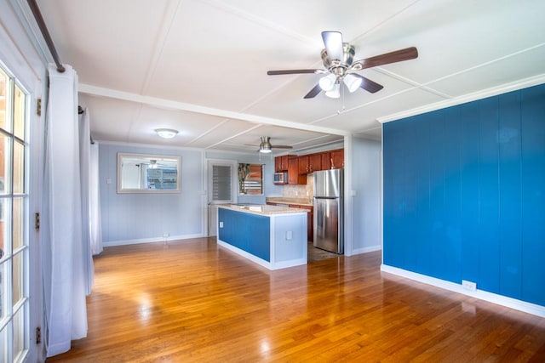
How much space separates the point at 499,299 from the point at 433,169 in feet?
5.29

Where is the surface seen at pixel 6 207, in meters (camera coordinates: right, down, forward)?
(-1.44, 0.14, 1.42)

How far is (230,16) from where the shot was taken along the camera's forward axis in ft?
5.44

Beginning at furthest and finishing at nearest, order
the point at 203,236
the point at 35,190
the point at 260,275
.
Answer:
the point at 203,236, the point at 260,275, the point at 35,190

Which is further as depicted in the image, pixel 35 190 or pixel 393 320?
pixel 393 320

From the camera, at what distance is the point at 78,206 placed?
2090 millimetres

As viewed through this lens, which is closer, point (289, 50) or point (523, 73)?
point (289, 50)

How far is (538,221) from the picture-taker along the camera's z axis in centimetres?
262

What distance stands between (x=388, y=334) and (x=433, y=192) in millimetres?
2012

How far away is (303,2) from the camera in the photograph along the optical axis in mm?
1542

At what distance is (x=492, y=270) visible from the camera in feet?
9.61

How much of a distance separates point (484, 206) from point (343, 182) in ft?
7.92

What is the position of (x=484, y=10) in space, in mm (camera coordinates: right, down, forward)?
(1295, -1043, 1597)

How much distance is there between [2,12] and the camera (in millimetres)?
1252

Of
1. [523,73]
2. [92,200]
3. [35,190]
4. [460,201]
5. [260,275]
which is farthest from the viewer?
[92,200]

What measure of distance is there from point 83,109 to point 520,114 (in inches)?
180

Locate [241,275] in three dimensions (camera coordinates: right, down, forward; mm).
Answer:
(-458, 1381, 3861)

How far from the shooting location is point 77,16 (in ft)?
5.43

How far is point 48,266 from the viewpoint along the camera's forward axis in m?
1.95

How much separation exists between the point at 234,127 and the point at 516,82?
362 cm

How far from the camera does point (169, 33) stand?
1.83m

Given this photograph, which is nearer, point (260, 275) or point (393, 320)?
point (393, 320)

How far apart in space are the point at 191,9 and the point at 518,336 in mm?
3616
